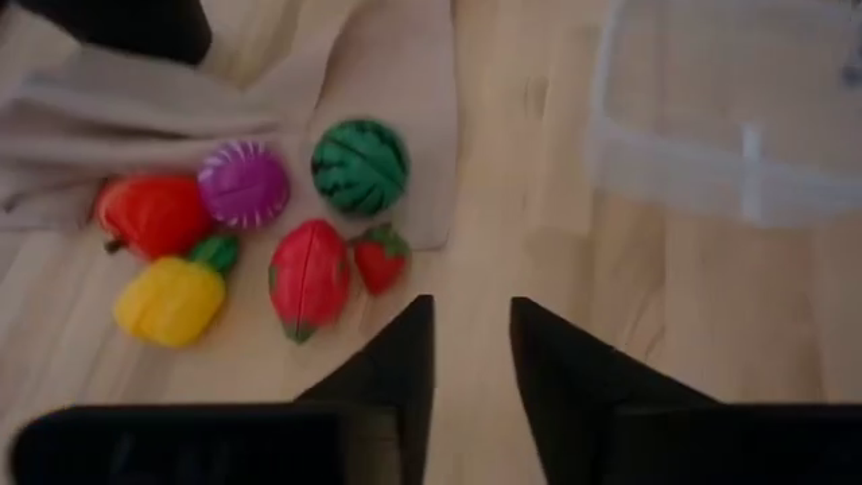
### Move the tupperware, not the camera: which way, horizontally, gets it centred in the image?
left

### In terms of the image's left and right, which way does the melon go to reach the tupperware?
right

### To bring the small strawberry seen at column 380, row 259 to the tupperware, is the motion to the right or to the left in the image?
right

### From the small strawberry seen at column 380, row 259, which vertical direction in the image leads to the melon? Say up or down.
up

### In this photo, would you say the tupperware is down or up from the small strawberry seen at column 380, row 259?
up

